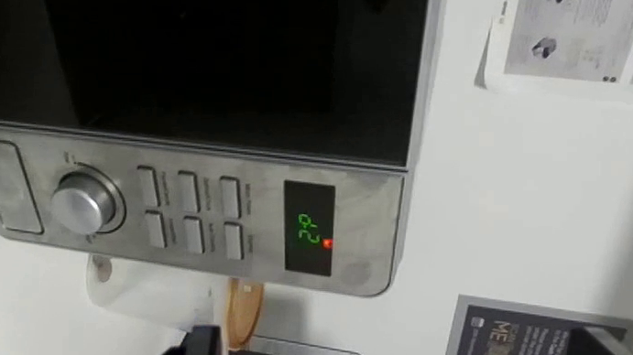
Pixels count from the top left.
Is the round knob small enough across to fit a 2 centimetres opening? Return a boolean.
False

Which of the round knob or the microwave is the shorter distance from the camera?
The microwave.

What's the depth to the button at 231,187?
Around 32.4 centimetres.

